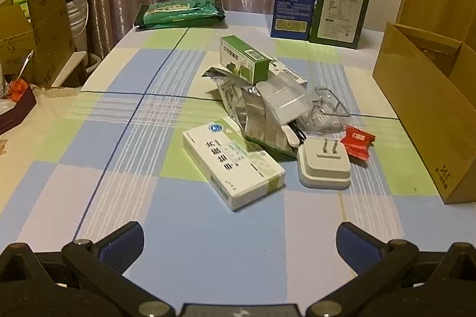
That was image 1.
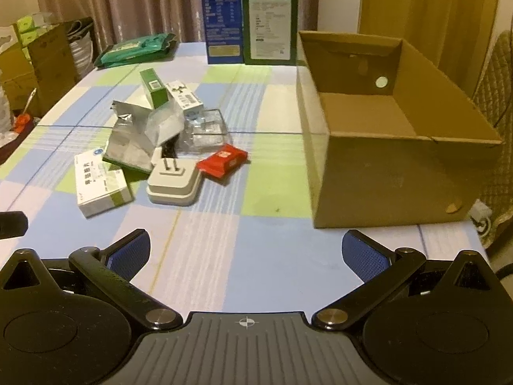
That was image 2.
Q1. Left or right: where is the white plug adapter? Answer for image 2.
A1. left

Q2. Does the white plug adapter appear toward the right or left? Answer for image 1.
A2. right

